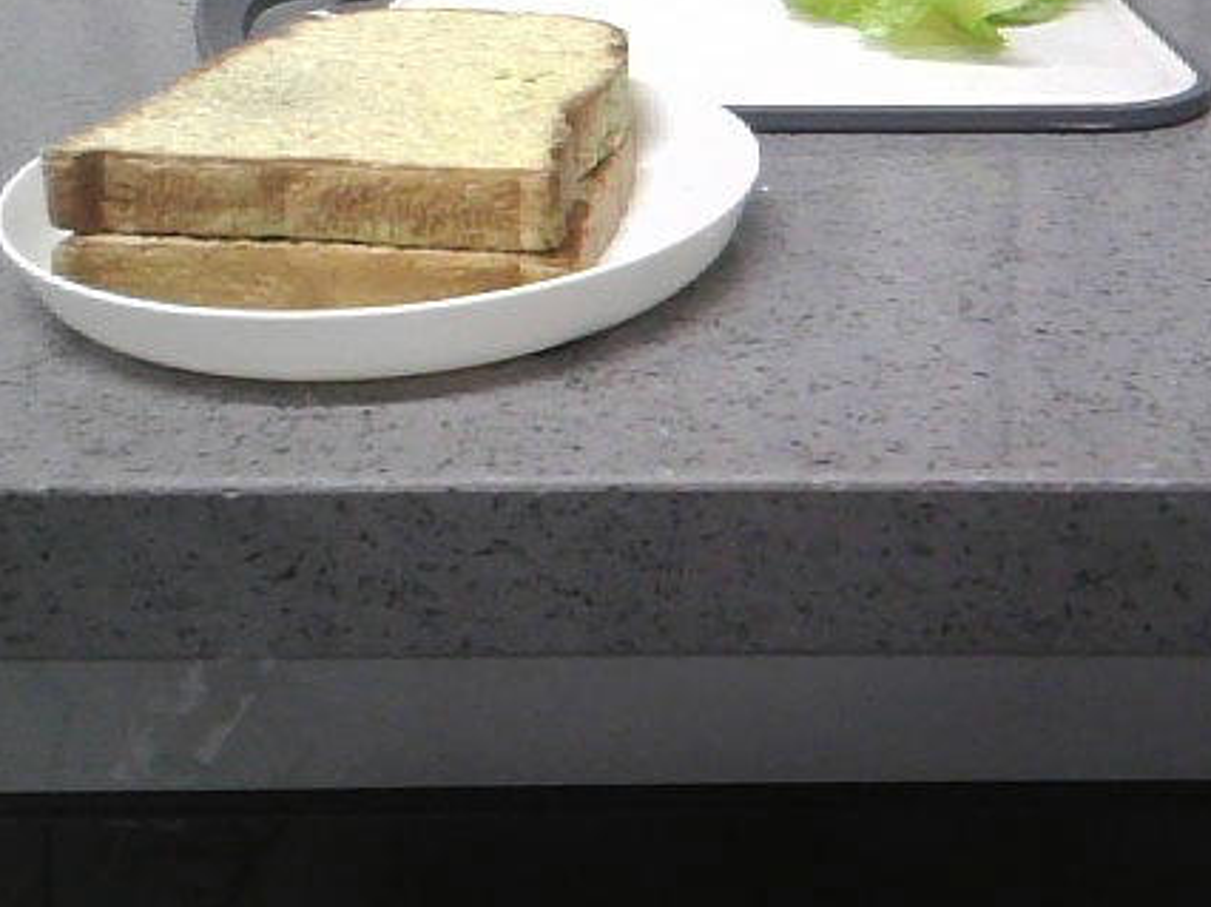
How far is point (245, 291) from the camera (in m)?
0.30
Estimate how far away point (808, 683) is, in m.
0.30
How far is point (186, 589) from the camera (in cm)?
26.8
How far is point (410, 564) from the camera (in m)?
0.26
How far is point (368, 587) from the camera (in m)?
0.27
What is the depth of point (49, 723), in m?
0.30
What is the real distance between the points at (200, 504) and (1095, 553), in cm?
16.8
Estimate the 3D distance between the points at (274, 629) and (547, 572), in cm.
5.5
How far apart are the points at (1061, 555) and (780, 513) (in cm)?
5.4
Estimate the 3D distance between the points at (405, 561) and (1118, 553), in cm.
13.5
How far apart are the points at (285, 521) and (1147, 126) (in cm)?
29.3
